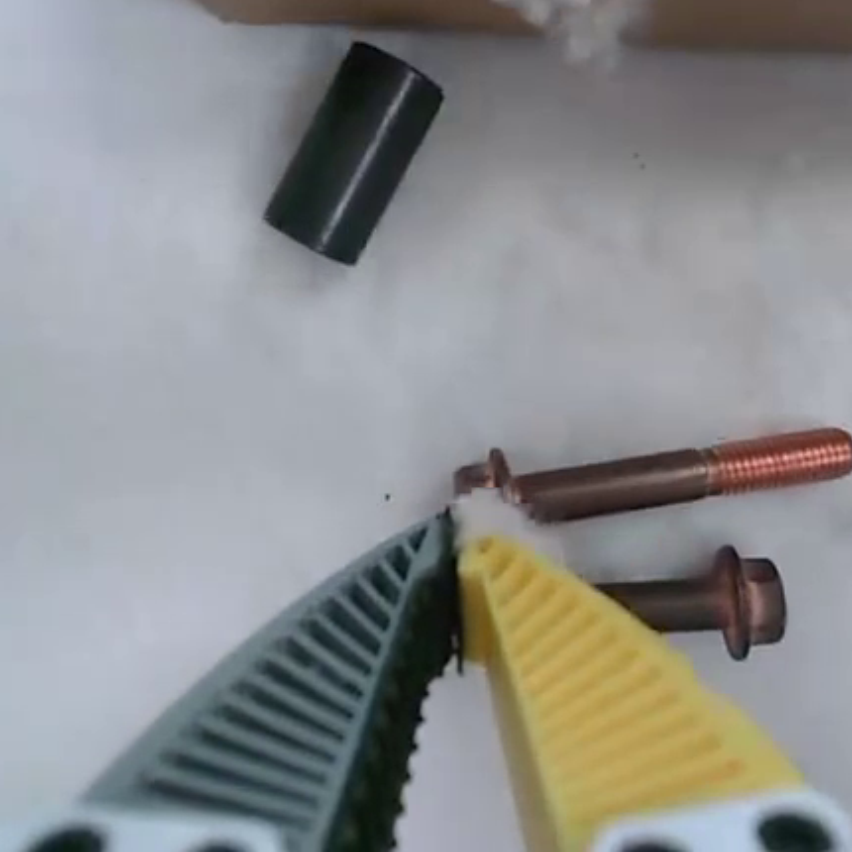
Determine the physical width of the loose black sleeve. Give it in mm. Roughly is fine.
Looks like 19 mm.
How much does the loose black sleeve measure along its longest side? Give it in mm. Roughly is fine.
It measures roughly 36 mm.
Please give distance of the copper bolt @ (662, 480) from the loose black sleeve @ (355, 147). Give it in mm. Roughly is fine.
Approximately 83 mm.
